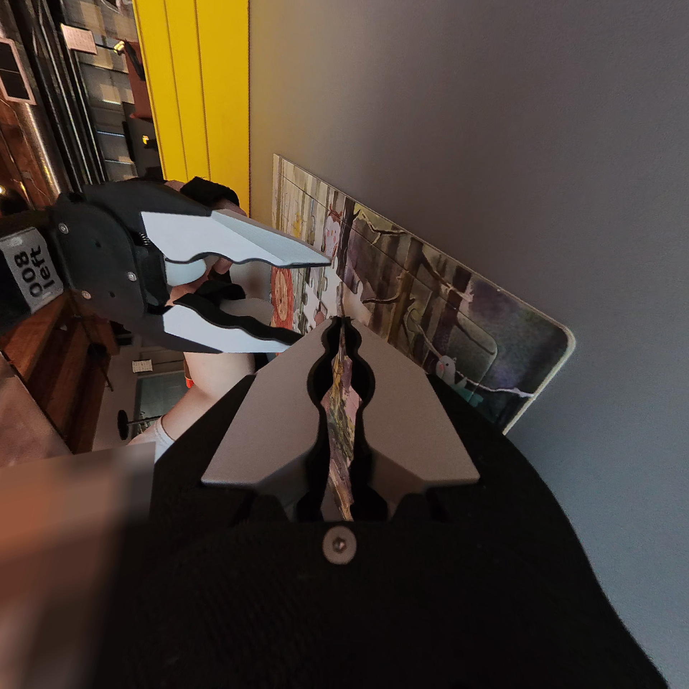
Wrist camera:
The range offset of the puzzle at x=429, y=298 beyond the board at x=559, y=343 is 4cm.
The camera is separated from pixel x=406, y=94 by 11cm.
Comparing how far pixel x=497, y=464 and pixel x=356, y=224 are from the camera, the farther is pixel x=356, y=224.
Pixel x=144, y=141 and the puzzle at x=429, y=298 sit about 377cm from each other.
